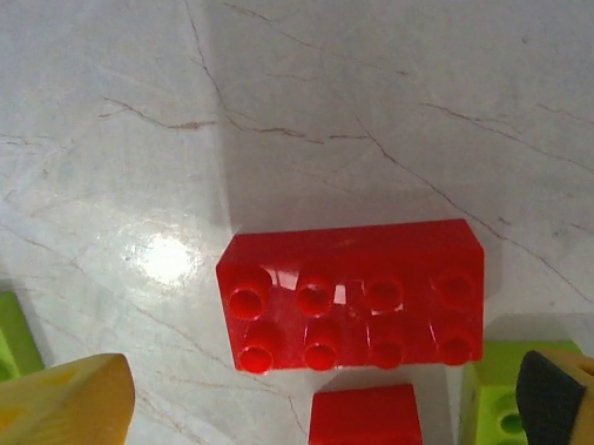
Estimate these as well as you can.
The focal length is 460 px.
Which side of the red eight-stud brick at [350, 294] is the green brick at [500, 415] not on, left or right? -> left
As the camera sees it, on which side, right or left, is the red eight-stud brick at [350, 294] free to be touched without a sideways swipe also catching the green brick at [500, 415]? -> left
